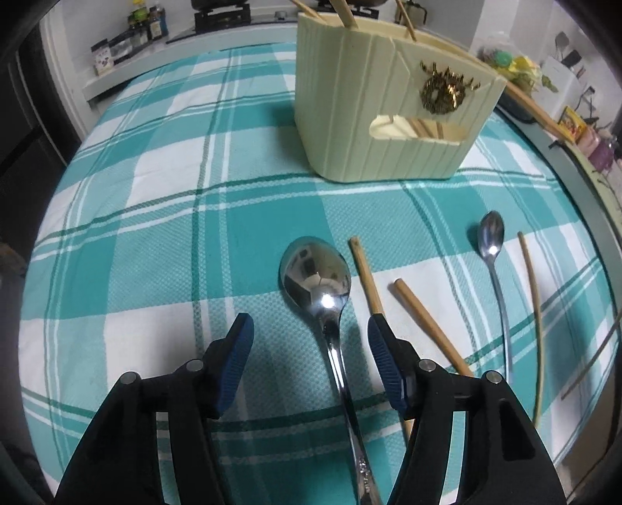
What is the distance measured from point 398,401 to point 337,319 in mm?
63

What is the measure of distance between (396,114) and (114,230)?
23.9cm

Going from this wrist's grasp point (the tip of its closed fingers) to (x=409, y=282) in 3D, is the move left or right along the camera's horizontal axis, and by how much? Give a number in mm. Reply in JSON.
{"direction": "right", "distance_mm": 68}

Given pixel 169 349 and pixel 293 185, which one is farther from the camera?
pixel 293 185

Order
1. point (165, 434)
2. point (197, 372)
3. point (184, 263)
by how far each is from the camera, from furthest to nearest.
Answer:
point (184, 263)
point (165, 434)
point (197, 372)

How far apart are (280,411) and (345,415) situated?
1.43 inches

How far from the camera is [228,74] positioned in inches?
12.11

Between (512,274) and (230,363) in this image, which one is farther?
(512,274)

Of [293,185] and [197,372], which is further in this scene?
[293,185]

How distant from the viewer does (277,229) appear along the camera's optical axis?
0.542 ft

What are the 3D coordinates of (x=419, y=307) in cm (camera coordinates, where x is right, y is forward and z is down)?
(6.8, 13.5, 3.1)

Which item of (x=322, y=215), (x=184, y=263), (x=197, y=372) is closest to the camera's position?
(x=197, y=372)

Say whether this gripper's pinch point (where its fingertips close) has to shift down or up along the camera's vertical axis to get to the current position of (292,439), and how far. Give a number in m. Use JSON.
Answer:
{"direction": "down", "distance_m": 0.065}

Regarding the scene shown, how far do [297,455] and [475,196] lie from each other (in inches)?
10.55

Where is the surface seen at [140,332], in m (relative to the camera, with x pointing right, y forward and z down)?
(-0.111, 0.124, 0.050)

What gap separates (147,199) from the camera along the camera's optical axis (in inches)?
6.86

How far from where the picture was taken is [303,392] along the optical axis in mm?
118

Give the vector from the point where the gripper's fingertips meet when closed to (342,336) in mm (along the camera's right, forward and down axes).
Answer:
(20, 4, 11)

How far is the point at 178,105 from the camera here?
25.6 centimetres

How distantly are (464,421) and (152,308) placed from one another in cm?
22.1

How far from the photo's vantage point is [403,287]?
14.0 cm

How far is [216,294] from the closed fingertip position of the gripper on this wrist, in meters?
0.06

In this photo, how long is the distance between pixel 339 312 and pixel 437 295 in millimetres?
74

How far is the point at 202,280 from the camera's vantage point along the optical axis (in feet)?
0.47

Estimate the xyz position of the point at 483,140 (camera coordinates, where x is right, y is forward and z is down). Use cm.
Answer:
(26.7, 26.2, -17.8)

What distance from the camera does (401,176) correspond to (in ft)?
0.63

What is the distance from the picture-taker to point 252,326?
115 millimetres
